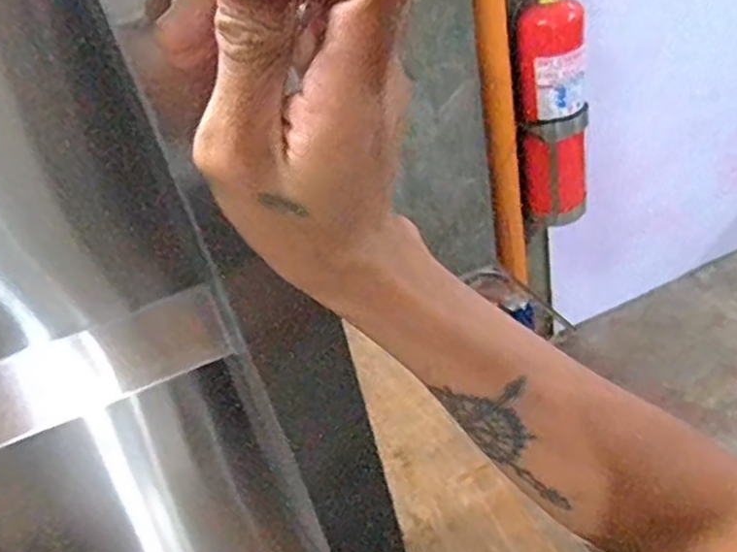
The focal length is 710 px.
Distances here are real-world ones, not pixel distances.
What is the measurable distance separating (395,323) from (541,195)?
1.577 meters

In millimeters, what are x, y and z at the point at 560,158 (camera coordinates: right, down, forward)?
(477, -286, 1752)

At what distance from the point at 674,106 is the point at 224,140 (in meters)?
2.045

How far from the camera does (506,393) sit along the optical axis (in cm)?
31.0

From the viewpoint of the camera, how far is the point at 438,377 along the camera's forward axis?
30.9 centimetres

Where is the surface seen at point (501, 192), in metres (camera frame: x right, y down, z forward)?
(0.315, -0.193, 1.673)

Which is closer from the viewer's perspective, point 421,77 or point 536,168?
point 421,77

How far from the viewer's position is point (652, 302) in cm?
204.2

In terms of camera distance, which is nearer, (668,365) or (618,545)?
(618,545)

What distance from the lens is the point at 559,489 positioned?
322mm

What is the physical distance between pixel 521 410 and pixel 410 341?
0.203ft

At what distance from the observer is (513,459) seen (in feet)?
1.070

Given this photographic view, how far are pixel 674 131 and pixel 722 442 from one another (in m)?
0.912

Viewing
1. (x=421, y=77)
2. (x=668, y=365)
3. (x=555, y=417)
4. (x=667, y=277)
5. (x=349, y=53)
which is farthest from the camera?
(x=667, y=277)

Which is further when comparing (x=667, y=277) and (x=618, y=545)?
(x=667, y=277)

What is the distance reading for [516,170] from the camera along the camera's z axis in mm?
1699

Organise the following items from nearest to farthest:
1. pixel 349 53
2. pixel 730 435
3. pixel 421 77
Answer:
pixel 349 53 → pixel 421 77 → pixel 730 435

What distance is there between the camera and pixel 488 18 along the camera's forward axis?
1.481 m

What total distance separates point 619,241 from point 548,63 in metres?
0.600

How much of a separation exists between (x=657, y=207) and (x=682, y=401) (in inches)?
22.30

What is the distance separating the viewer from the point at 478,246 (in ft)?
5.329

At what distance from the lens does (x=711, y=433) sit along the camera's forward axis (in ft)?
5.663

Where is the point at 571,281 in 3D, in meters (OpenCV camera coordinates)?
(0.579, 0.017, 1.981)
